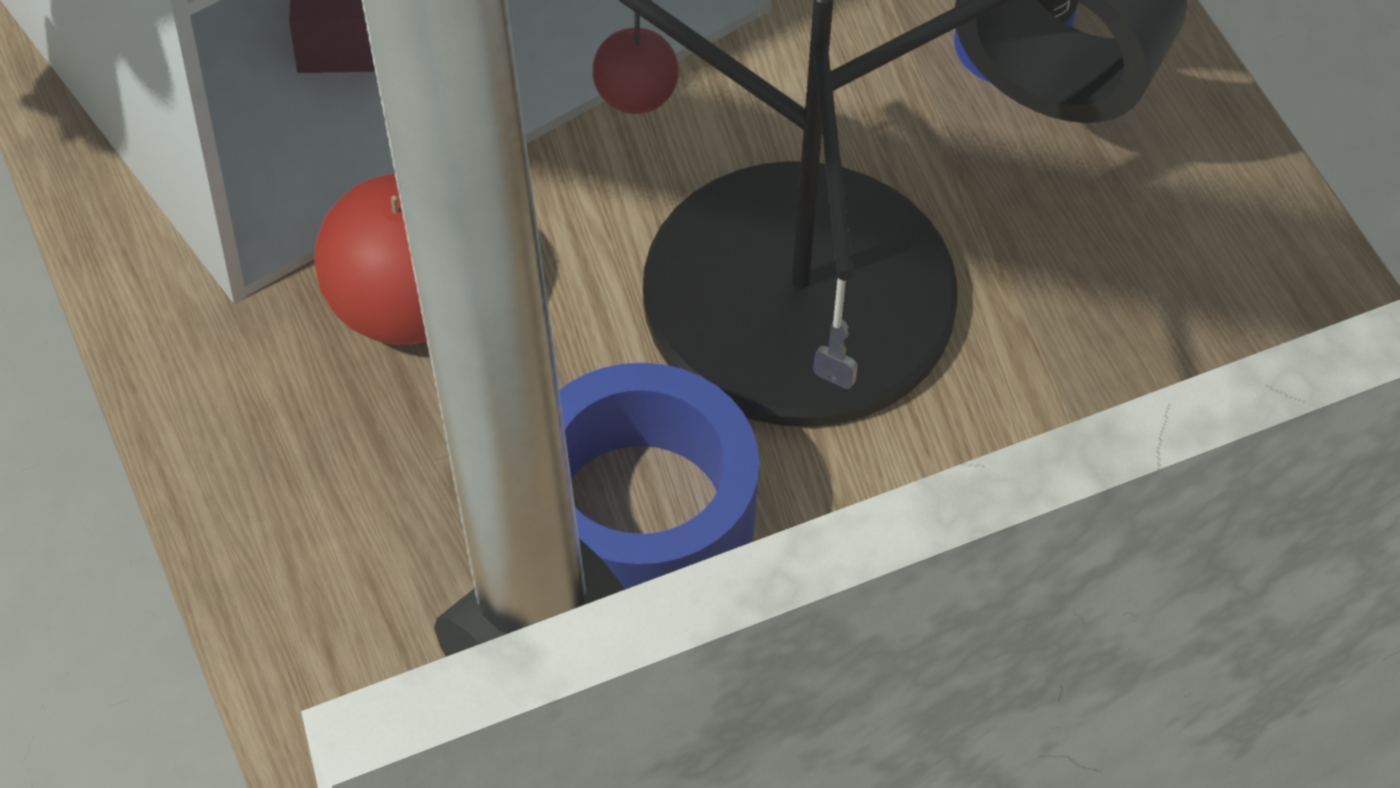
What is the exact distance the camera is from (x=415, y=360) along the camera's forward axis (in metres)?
1.351

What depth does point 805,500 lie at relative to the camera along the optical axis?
1312 millimetres

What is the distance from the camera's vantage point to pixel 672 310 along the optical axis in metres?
1.353

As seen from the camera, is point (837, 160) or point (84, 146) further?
point (84, 146)

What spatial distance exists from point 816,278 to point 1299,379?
0.685 metres

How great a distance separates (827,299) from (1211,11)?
1458 millimetres

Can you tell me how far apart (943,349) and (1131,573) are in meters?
0.639

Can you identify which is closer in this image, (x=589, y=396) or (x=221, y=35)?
(x=589, y=396)

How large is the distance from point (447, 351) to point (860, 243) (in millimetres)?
437

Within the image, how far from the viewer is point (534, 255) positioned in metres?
0.953

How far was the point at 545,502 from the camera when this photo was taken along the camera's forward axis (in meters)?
1.053

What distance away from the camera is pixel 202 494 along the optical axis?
1308mm

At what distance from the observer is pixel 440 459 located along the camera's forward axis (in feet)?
4.334

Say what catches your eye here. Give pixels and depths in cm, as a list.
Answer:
- key (836, 359): 119.5 cm

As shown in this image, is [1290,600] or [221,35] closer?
[1290,600]

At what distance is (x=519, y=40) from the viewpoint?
4.767ft

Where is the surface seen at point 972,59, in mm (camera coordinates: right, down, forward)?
(132, -162, 1367)

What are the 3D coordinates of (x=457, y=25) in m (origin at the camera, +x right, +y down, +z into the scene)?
(-0.073, -0.111, 0.846)
